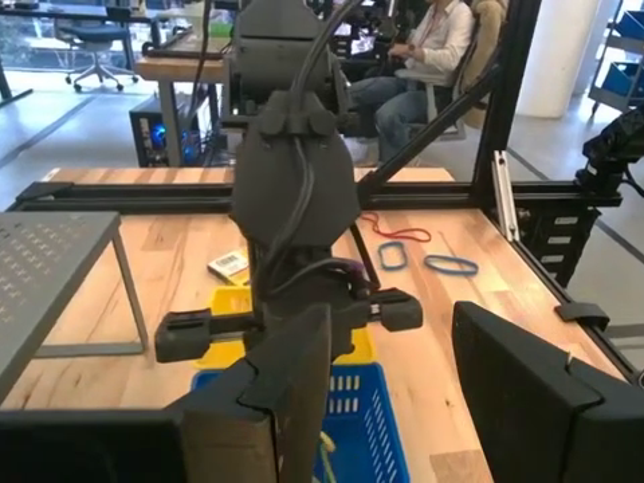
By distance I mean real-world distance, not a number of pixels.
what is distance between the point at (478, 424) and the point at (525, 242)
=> approx. 77.6 cm
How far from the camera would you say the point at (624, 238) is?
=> approx. 236.2 cm
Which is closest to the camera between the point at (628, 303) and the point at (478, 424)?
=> the point at (478, 424)
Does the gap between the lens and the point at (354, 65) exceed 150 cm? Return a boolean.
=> true
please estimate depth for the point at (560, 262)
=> approx. 80.8 cm
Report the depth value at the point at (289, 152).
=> approx. 21.0 cm
